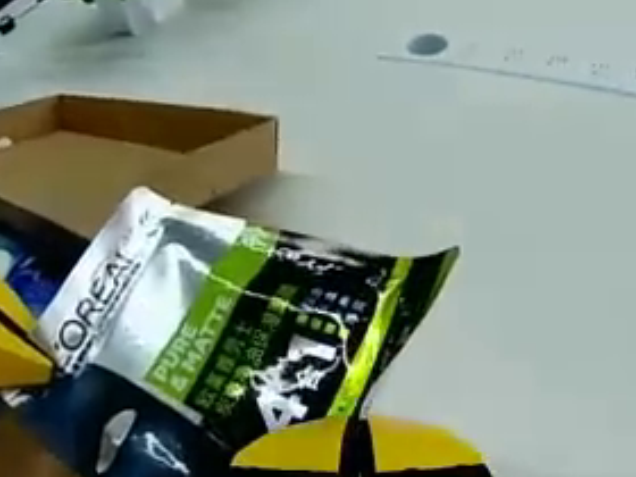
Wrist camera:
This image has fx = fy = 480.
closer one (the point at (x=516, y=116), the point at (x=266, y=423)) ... point at (x=266, y=423)
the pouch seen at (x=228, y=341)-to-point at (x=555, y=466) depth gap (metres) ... 0.028
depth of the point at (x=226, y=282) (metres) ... 0.177
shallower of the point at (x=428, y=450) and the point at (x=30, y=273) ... point at (x=428, y=450)
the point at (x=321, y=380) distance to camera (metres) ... 0.145
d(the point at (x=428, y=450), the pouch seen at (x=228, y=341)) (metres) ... 0.090
